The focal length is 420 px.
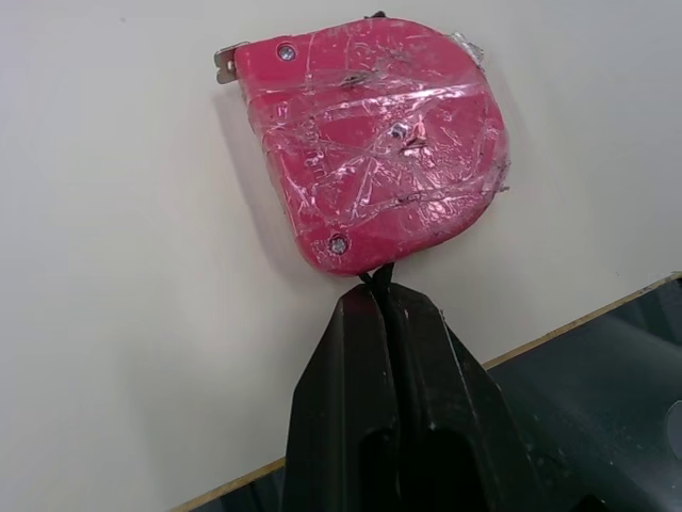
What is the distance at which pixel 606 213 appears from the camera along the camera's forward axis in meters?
0.119

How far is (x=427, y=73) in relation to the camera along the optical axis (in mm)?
98

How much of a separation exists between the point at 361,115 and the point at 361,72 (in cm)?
1.1

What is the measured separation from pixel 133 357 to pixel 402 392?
0.220 ft

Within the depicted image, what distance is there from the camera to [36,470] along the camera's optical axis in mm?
94

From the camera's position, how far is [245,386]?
10.1cm

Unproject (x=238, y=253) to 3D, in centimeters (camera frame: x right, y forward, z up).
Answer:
(-2.6, 10.4, 0.1)

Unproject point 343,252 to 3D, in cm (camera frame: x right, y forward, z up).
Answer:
(0.0, 9.0, 0.1)

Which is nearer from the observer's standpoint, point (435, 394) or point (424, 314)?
point (435, 394)

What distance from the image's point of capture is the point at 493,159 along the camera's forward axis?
97mm

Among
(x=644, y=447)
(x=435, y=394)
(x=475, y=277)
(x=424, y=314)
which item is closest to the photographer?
(x=435, y=394)

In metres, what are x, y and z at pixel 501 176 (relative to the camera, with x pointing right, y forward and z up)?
(0.037, 0.098, 0.019)

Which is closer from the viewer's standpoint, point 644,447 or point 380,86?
point 380,86

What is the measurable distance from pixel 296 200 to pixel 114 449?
0.233 feet

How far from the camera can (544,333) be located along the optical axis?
4.45 inches

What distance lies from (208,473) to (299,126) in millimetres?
82

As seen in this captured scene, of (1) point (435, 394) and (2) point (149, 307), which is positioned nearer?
(1) point (435, 394)

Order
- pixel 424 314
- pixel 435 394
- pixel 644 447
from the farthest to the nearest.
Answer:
pixel 644 447 → pixel 424 314 → pixel 435 394

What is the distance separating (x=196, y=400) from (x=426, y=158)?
7.8 cm

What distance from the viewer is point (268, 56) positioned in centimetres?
9.3

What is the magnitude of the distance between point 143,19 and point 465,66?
0.270 feet

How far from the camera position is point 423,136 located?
0.095 m

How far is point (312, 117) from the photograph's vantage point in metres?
0.092
